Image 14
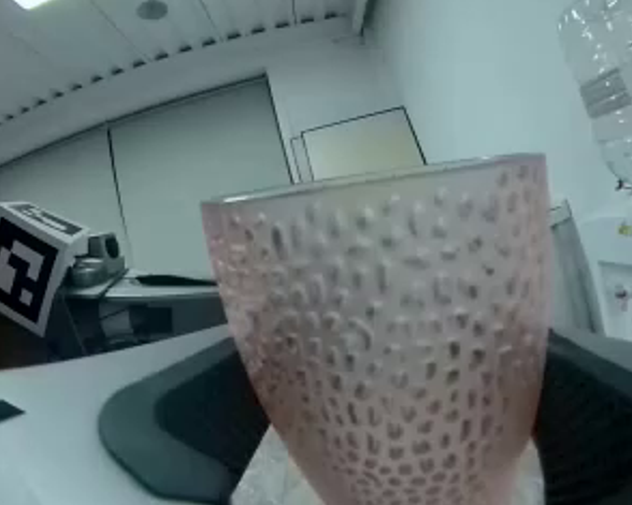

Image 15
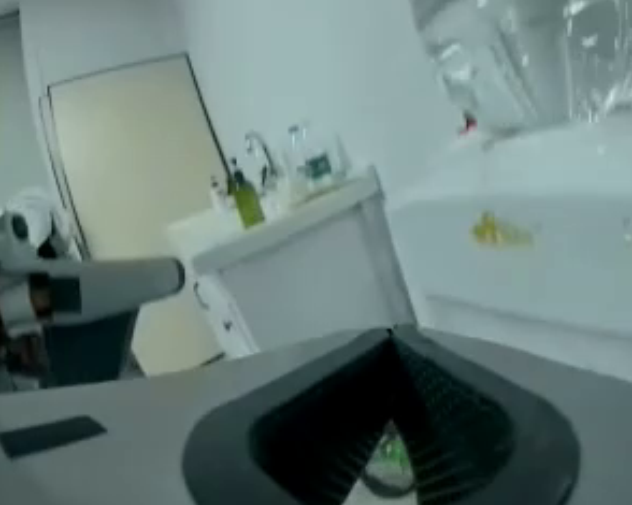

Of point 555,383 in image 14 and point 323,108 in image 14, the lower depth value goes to point 555,383 in image 14.
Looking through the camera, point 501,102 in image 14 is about 118 cm away.
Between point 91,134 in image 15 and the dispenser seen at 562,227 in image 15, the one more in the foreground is the dispenser seen at 562,227 in image 15.
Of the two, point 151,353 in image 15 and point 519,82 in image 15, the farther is point 151,353 in image 15.
